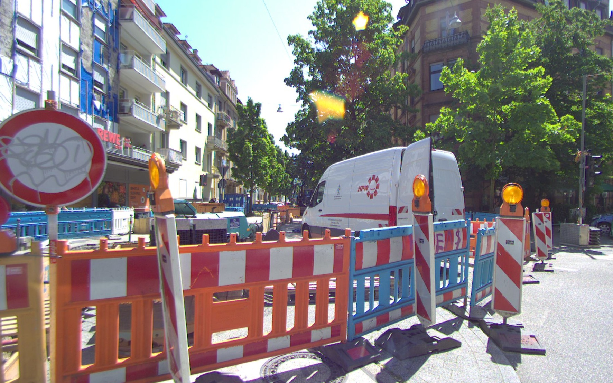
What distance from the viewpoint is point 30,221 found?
437 inches

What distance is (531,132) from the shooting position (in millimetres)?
14469

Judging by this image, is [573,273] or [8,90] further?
[8,90]

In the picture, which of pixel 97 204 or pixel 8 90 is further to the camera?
pixel 8 90

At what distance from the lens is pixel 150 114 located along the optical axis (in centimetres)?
2347

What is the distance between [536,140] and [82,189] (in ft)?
63.8

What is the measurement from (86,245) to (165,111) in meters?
18.3

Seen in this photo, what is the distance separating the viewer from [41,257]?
902 cm

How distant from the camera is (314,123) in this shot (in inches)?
925

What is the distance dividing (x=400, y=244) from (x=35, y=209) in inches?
125

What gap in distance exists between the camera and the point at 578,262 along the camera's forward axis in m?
8.49

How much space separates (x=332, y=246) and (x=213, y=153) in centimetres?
3502

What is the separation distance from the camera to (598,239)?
13.7 meters

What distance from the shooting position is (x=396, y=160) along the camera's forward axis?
23.2ft

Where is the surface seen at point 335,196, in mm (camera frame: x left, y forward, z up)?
(-797, 9382, -144)

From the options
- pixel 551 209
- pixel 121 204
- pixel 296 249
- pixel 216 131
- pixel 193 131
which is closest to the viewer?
pixel 121 204

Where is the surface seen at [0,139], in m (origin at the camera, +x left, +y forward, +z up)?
(11.08, 12.53, 1.81)

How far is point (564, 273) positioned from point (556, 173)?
14.0 m

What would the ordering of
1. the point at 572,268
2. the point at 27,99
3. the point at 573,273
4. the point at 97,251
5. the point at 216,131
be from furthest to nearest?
1. the point at 216,131
2. the point at 27,99
3. the point at 97,251
4. the point at 572,268
5. the point at 573,273

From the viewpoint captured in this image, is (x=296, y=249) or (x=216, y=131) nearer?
(x=296, y=249)

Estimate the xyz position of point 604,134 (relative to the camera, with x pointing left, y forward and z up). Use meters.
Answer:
(-16.23, 18.27, 2.95)

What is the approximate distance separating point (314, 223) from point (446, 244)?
6.61 m

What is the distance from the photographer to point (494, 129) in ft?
56.1
